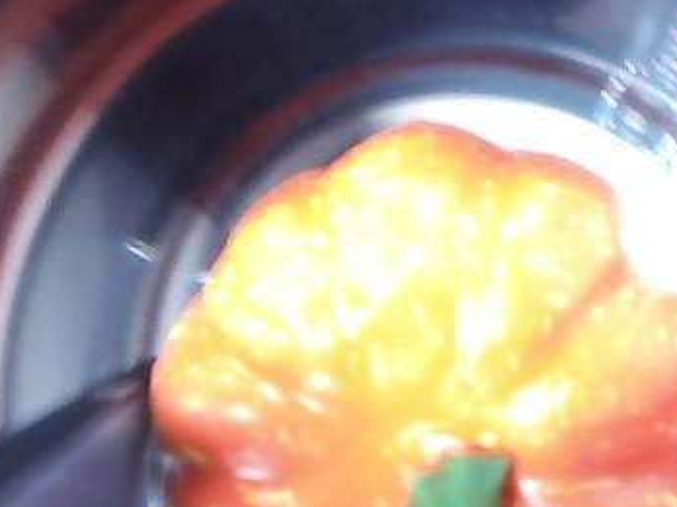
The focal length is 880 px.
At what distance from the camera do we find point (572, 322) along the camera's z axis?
0.365ft

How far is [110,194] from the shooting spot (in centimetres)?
19.7

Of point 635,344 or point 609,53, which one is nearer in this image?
point 635,344

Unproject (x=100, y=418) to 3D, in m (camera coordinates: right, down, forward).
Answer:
(-0.029, 0.021, 0.116)

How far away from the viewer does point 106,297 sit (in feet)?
0.645

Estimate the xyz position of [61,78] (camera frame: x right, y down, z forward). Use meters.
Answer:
(-0.055, -0.035, 0.182)

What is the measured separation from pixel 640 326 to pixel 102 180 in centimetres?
12.5

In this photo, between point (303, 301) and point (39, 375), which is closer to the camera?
point (303, 301)

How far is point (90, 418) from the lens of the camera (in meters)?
0.115

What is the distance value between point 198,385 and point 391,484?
0.028m

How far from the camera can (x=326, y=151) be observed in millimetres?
213

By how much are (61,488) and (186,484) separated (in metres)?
0.019

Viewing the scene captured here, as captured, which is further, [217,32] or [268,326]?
[217,32]

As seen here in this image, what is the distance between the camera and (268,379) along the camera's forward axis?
0.379ft

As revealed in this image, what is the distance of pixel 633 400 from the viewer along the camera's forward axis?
0.360ft

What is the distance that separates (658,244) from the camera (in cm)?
11.9

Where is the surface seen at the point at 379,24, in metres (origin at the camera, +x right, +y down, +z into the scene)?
(0.009, -0.052, 0.198)

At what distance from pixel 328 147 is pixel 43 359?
7.8 centimetres

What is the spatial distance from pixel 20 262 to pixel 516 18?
4.58 inches

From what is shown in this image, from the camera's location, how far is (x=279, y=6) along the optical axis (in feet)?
0.626

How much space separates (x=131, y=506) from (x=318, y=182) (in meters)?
0.054
